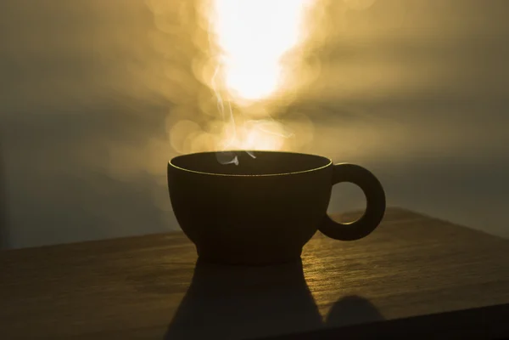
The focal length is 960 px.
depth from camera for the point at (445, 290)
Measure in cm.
51.1 cm.
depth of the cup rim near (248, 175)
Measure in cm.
53.6 cm.
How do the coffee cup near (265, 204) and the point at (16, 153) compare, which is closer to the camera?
The coffee cup near (265, 204).
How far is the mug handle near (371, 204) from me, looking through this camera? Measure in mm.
566 mm.
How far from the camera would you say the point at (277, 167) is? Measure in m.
0.588 m.
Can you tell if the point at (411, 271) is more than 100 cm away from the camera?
No.
